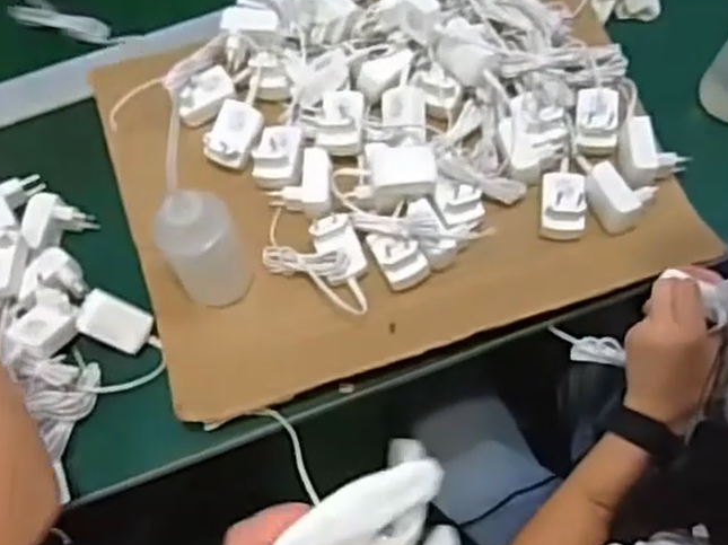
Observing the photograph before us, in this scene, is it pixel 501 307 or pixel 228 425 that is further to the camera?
pixel 501 307

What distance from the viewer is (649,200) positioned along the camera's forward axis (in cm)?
78.4

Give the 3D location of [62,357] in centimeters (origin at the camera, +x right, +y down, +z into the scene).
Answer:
(-26.4, 7.5, 75.4)

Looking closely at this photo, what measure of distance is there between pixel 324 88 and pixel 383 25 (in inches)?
3.29

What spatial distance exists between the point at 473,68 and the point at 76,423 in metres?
0.486

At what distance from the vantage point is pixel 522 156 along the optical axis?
0.794 metres

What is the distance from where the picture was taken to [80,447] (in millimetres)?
743

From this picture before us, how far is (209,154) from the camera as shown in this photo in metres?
0.827

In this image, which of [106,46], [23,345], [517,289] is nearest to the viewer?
[23,345]

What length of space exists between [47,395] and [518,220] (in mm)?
447

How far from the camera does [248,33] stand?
84.6 cm

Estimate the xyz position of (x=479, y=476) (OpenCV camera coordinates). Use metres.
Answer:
(0.119, 0.211, 0.867)

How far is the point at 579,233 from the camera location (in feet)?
2.602

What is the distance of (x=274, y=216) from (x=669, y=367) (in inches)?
15.38

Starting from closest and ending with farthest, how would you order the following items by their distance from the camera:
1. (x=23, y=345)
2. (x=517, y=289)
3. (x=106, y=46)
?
(x=23, y=345)
(x=517, y=289)
(x=106, y=46)

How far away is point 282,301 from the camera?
0.806m

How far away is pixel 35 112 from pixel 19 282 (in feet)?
0.712

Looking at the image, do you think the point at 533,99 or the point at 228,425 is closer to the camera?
the point at 228,425

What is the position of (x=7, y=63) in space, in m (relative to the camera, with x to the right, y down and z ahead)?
(-0.387, -0.225, 0.966)

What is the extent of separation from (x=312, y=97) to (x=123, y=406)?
0.340 metres

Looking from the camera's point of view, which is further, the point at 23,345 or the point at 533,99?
the point at 533,99

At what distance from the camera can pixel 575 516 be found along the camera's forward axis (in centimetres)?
63.3

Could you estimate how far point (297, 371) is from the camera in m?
0.776
